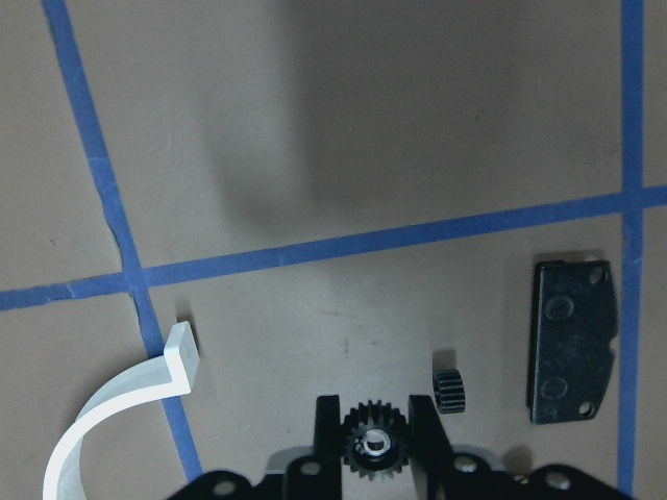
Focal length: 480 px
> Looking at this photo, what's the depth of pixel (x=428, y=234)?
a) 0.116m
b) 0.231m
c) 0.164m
b
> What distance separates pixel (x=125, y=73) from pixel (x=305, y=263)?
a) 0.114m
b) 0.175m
a
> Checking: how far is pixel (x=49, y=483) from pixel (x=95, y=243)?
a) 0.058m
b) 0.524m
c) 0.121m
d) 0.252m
c
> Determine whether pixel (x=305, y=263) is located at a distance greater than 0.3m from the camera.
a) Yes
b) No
b
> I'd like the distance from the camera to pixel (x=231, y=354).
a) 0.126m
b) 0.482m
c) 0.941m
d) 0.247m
d
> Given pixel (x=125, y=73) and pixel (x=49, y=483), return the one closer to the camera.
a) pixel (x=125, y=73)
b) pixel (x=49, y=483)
a
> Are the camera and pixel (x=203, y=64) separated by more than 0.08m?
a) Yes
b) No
a
